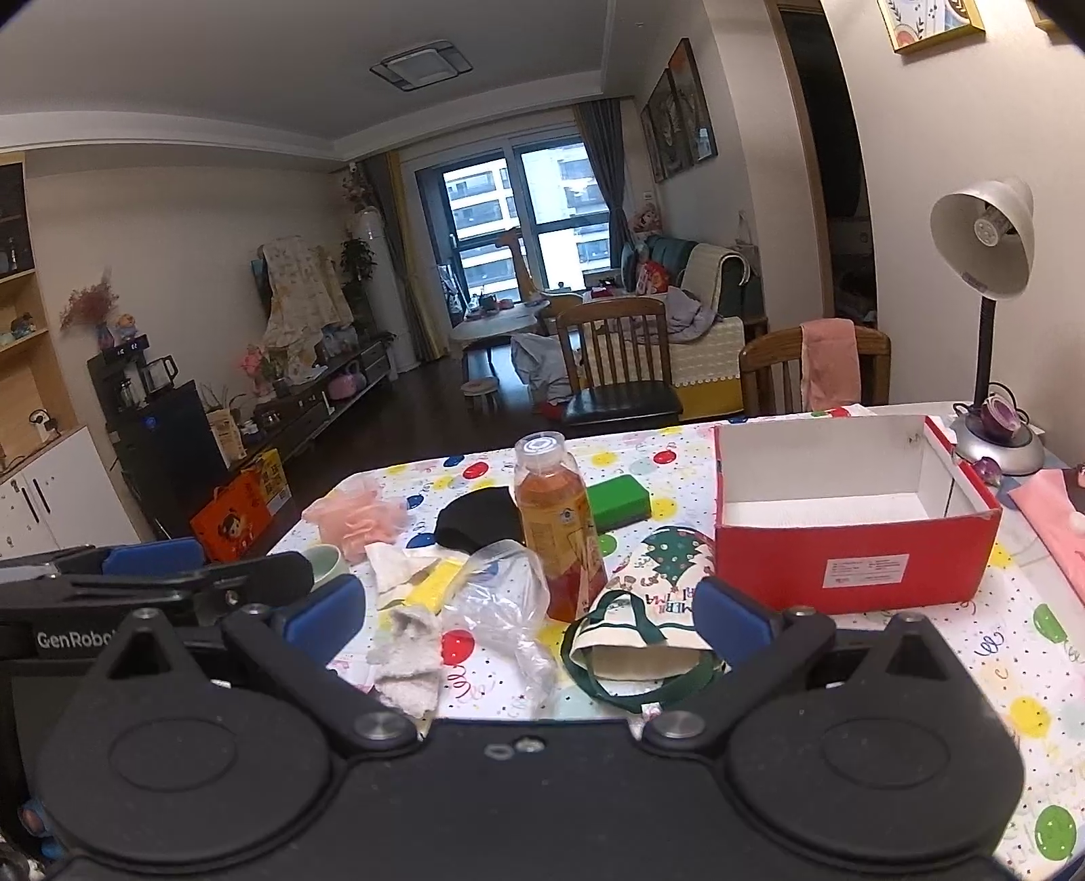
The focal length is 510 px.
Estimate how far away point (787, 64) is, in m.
1.480
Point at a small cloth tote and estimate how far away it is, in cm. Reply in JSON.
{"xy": [638, 634], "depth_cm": 39.8}
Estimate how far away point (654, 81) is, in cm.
270.9
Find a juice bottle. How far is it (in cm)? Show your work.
Position in the image: (551, 493)
Edges: (525, 534), (591, 518)
Span in the image = √((591 − 525)² + (534 − 518)²) = 68 px
Actual span ≈ 6.0 cm
Depth = focal length × actual span / span in the image = 510 × 6.0 / 68 = 45.0 cm
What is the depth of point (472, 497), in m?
0.689
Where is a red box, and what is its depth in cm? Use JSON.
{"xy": [853, 512], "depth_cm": 51.6}
